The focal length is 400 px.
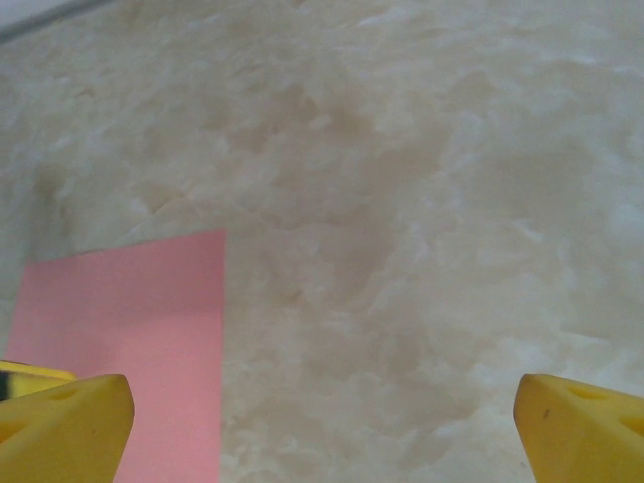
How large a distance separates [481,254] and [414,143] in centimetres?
8.7

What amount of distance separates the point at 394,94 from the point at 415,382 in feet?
0.637

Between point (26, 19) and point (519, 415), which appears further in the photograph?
point (26, 19)

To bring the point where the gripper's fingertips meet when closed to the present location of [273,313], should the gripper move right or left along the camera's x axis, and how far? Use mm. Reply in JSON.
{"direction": "left", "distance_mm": 32}

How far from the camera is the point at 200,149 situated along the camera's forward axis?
319 millimetres

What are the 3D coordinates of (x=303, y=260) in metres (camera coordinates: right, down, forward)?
(-0.012, 0.009, 0.262)

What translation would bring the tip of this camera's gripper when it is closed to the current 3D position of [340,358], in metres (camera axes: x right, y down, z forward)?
(0.010, 0.032, 0.142)

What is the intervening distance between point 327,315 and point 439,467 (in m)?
0.101

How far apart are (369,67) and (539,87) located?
11.7cm

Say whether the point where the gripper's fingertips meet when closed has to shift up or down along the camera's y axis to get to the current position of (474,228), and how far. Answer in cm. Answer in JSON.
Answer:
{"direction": "up", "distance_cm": 4.5}

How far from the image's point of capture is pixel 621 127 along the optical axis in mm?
229

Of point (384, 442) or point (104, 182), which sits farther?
point (104, 182)

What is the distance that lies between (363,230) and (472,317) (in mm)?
84

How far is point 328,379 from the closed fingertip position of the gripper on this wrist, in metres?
0.147

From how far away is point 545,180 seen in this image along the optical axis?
232 mm

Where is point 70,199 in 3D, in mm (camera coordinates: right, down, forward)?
(-221, -41, 346)

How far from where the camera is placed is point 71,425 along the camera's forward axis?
7.3 cm

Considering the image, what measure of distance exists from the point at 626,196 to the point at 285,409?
0.749ft

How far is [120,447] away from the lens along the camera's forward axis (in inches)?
3.52

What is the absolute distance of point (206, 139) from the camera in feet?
1.050

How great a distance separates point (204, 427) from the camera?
0.246 m

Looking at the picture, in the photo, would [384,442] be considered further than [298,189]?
No

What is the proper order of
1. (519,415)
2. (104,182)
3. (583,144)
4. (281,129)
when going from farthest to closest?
(104,182) > (281,129) > (583,144) > (519,415)

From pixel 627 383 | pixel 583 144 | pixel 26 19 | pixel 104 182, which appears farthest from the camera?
pixel 26 19

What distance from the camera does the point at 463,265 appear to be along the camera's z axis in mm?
231

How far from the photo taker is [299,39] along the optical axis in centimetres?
32.4

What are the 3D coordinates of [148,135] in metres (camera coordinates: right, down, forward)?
(-0.151, -0.096, 0.342)
